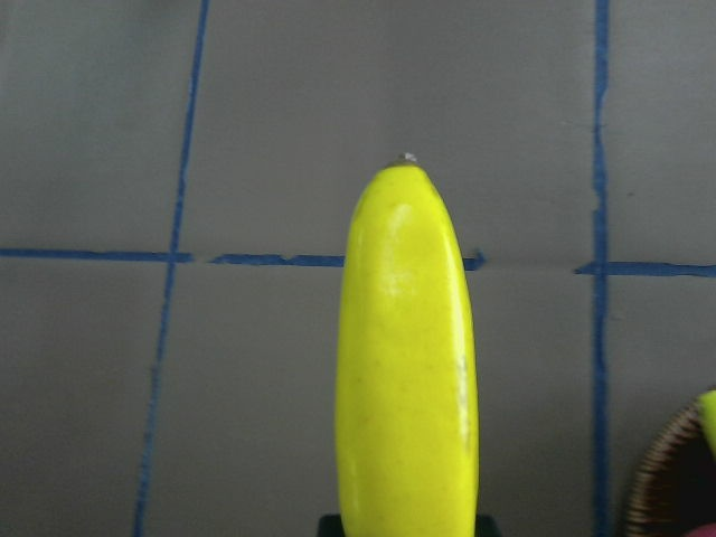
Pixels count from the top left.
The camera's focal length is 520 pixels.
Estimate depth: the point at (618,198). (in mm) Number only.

396

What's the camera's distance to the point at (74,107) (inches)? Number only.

24.2

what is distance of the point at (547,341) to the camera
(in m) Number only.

0.395

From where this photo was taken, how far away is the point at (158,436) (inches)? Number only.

19.6

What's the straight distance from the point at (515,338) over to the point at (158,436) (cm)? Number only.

34.5

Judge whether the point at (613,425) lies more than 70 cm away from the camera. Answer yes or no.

no

